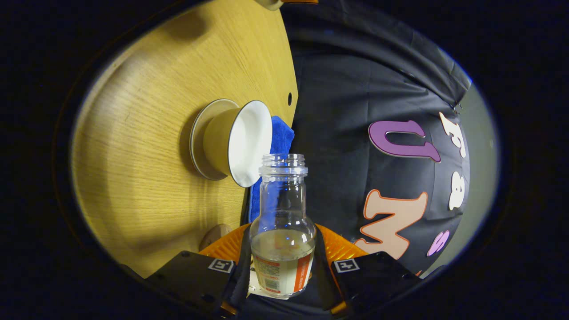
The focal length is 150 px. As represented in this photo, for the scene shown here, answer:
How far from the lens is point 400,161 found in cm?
41.7

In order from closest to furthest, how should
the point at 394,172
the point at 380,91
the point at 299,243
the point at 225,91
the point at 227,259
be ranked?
the point at 227,259 < the point at 299,243 < the point at 225,91 < the point at 394,172 < the point at 380,91

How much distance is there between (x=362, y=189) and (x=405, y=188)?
0.619ft

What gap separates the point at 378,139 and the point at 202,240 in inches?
23.86

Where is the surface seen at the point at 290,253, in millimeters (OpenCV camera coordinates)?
(3, 73, 82)

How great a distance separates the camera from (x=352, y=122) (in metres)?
0.522

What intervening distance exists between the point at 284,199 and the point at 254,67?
0.786ft

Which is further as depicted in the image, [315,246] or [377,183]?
[377,183]

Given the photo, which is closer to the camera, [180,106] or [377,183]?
[180,106]

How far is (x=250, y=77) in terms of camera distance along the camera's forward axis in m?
0.184

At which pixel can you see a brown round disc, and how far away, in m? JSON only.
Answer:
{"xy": [215, 235], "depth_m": 0.124}

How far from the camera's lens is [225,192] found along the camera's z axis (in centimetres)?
16.2

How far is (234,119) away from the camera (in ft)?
0.252

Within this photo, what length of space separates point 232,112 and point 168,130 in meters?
0.052

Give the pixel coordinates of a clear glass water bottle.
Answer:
[282, 231]

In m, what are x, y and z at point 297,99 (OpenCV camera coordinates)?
(0.060, -0.358, 0.634)

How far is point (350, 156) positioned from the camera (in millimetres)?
483

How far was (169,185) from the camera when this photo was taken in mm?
79

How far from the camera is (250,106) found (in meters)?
0.094
